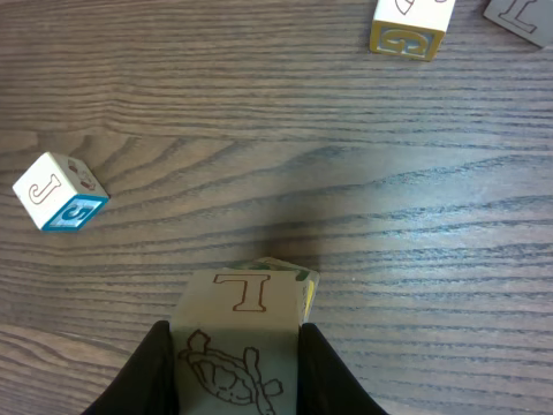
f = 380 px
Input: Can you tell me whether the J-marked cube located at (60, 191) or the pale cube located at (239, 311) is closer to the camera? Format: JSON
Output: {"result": "pale cube"}
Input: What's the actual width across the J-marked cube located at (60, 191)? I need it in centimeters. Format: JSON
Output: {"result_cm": 4.1}
